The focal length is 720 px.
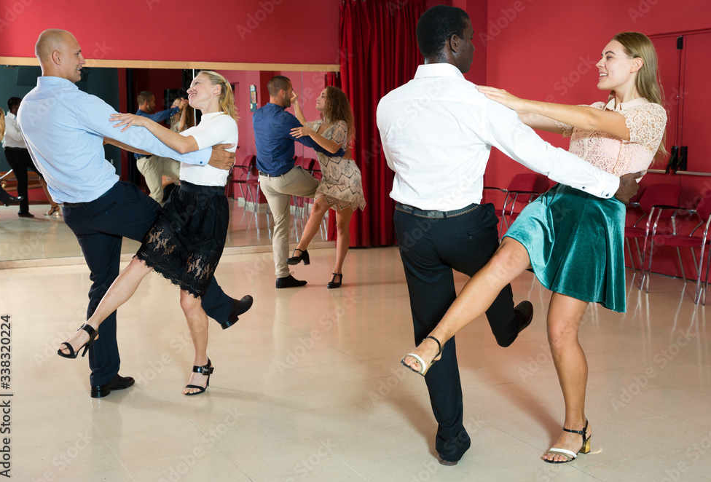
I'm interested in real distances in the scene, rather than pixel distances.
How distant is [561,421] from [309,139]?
3333mm

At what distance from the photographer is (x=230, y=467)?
2674mm

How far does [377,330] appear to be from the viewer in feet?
15.3

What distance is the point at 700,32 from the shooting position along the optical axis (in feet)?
19.8

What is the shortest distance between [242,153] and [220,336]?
4391 millimetres

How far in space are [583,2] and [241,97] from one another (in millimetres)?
3722

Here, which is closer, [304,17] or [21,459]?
[21,459]

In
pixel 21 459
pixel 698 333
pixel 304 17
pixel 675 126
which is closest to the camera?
pixel 21 459

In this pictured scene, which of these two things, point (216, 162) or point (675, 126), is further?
point (675, 126)

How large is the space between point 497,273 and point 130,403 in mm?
1880

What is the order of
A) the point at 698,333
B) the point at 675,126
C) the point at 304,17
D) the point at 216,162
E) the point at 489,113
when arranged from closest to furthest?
1. the point at 489,113
2. the point at 216,162
3. the point at 698,333
4. the point at 675,126
5. the point at 304,17

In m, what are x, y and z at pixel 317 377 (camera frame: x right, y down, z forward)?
(-0.20, 0.70, 3.72)

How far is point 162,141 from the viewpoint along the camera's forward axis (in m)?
3.12

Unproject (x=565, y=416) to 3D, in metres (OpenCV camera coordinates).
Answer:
(0.84, 0.70, 2.87)

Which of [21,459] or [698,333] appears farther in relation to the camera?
[698,333]

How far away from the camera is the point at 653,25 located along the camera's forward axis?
6431mm

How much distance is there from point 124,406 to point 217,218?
0.96 m

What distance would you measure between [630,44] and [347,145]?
3.56 meters

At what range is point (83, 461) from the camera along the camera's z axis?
2.73 meters

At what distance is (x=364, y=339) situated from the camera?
4433 millimetres

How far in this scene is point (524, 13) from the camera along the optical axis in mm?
7964

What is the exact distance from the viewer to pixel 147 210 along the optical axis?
3327mm

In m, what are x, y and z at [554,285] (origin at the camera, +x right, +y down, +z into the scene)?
(0.73, 0.17, 2.66)
